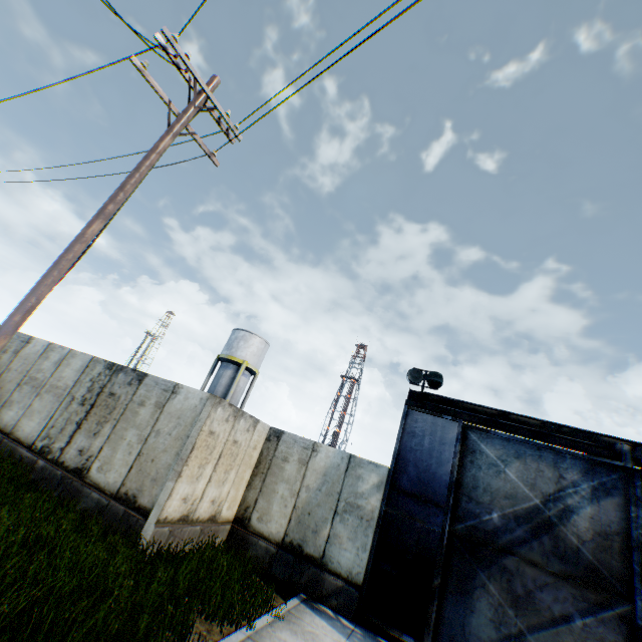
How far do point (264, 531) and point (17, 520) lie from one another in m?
5.79

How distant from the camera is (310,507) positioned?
30.6 feet

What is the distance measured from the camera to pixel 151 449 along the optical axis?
799 cm

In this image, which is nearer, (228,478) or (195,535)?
(195,535)

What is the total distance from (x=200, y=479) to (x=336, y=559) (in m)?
4.19

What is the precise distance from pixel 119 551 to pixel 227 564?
2.84 meters

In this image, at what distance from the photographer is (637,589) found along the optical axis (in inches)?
270

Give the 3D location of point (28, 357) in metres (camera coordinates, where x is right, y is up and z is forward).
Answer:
(-10.21, -1.28, 11.20)

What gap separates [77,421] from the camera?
29.9ft

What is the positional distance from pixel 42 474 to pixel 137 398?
2994mm

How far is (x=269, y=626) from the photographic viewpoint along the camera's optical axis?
6102mm

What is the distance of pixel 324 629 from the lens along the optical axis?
6836 mm

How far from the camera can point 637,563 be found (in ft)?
23.1

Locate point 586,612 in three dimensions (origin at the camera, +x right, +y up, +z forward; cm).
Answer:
(570, -626, 690)

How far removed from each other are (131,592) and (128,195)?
6.72 metres

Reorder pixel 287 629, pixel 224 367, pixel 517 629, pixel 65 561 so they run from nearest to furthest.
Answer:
pixel 65 561, pixel 287 629, pixel 517 629, pixel 224 367

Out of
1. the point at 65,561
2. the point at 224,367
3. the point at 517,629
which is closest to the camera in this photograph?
the point at 65,561

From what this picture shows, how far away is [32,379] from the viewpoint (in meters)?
10.6

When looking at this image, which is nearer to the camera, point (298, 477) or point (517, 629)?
point (517, 629)

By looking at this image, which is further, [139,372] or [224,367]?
[224,367]

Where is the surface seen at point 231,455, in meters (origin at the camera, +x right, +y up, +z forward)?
(-2.57, -3.86, 9.17)

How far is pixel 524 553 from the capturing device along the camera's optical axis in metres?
7.66

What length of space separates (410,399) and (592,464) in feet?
15.4
